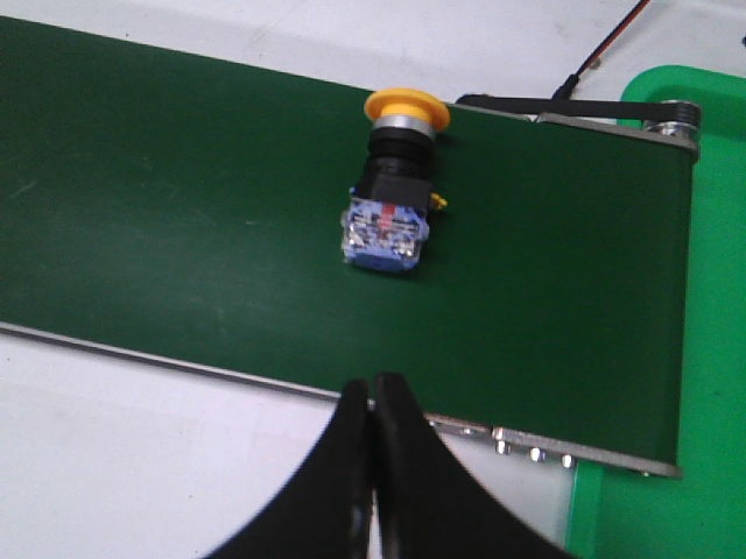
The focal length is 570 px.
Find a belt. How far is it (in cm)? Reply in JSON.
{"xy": [174, 198], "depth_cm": 26.6}
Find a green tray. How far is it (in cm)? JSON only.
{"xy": [712, 290], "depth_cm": 33.0}
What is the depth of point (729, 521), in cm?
29.5
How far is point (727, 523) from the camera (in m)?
0.294
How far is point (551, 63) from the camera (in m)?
0.372
